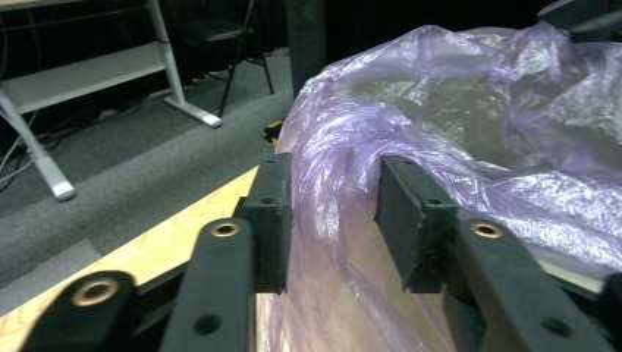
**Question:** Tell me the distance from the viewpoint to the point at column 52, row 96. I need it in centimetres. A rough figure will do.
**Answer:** around 145 centimetres

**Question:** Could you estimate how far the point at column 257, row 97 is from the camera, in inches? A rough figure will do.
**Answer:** around 81 inches

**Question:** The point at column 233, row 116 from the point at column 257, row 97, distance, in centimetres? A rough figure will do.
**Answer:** around 27 centimetres

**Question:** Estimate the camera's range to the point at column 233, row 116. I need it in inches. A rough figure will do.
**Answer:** around 74 inches

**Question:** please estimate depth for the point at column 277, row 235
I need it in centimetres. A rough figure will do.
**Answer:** around 8 centimetres

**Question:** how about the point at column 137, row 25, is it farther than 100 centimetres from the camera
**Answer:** yes

